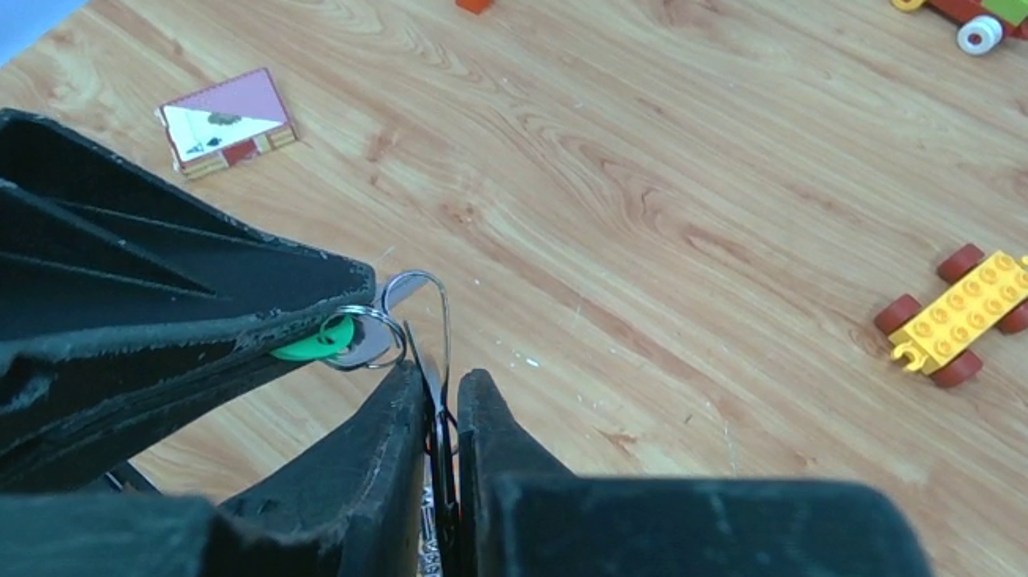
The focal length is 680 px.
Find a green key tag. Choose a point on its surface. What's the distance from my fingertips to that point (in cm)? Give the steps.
Where the fingertips would meet: pixel (442, 376), depth ≈ 14.9 cm
Green key tag: pixel (320, 346), depth ≈ 14.3 cm
Forward = object depth - fingertip depth = 14.3 - 14.9 = -0.6 cm
Right of the fingertips ≈ -2.5 cm
Down from the fingertips ≈ -0.7 cm
Distance = √(forward² + right² + down²) = √((-0.6)² + (-2.5)² + (-0.7)²) = 2.7 cm
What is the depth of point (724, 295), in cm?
46.7
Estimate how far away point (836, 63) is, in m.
0.549
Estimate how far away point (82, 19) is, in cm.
59.5
